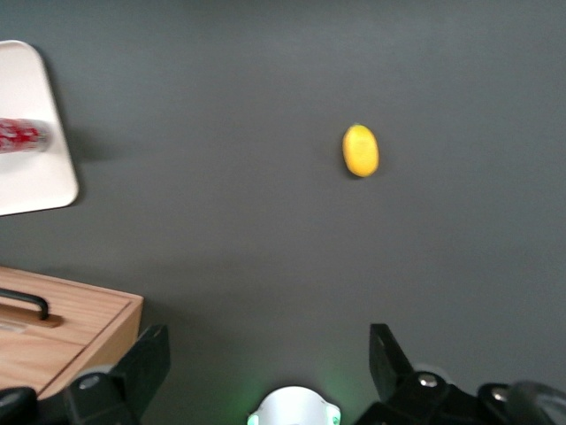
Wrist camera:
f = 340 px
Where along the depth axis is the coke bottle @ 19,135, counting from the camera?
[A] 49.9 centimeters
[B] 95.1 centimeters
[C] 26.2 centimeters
[A] 49.9 centimeters

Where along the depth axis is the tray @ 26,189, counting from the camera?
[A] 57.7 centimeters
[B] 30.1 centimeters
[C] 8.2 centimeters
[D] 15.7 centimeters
[A] 57.7 centimeters

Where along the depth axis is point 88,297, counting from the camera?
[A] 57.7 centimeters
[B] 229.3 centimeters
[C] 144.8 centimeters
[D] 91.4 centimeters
[A] 57.7 centimeters

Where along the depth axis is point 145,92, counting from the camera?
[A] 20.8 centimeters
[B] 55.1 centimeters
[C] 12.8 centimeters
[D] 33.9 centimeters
[B] 55.1 centimeters

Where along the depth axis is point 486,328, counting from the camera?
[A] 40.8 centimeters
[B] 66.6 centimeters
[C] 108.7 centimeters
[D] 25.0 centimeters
[B] 66.6 centimeters

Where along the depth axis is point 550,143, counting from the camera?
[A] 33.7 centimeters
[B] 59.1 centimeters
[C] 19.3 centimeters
[B] 59.1 centimeters

